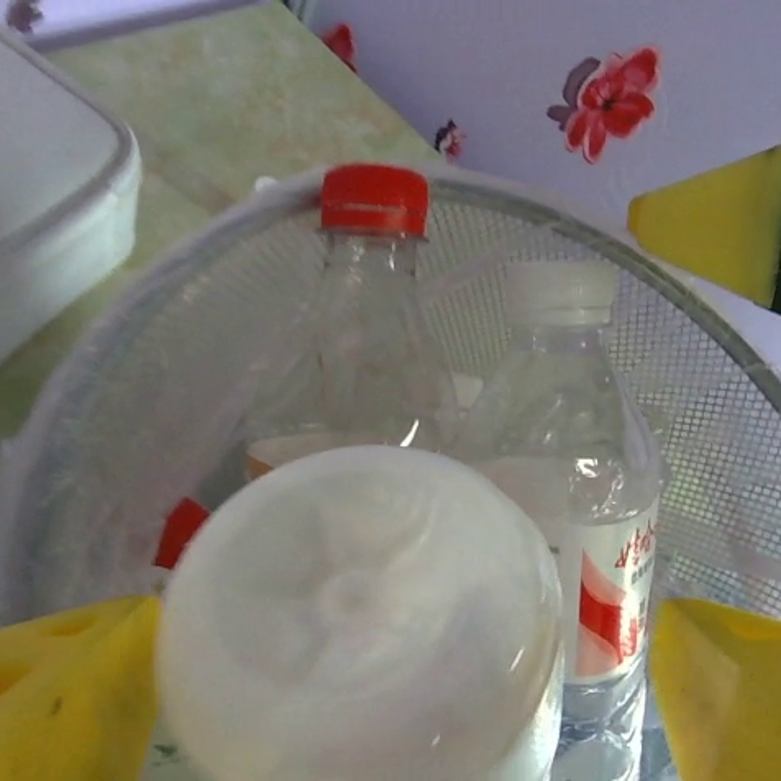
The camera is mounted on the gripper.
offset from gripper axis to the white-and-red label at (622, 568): right 6.1 centimetres, down 6.1 centimetres
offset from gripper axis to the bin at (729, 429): right 12.6 centimetres, down 6.6 centimetres
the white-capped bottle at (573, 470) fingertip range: 10.3 centimetres
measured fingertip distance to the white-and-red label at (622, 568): 10.9 centimetres
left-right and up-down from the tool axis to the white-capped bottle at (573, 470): right 4.7 centimetres, down 3.9 centimetres
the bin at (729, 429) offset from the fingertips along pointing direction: 14.8 centimetres
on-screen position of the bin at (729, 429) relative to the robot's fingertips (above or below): above
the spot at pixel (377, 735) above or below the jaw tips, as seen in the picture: below
